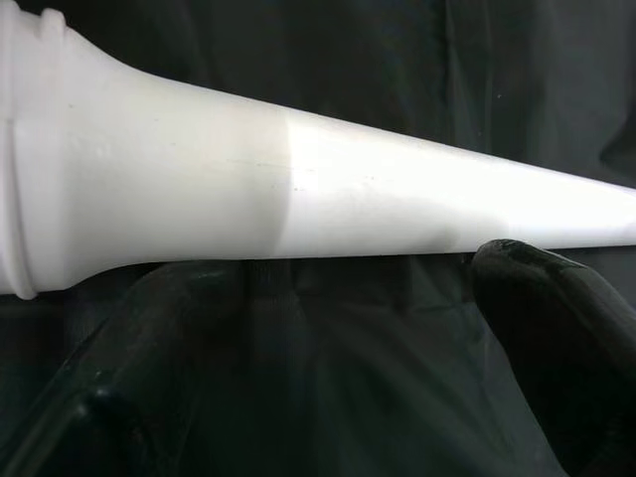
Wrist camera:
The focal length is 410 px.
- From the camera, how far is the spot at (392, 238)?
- 0.108 meters
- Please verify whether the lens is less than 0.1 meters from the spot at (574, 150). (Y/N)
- N
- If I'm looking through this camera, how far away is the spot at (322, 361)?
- 0.117 meters
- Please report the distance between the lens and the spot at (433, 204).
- 0.109 meters
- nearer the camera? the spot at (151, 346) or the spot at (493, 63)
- the spot at (151, 346)
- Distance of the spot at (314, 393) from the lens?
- 0.114 meters
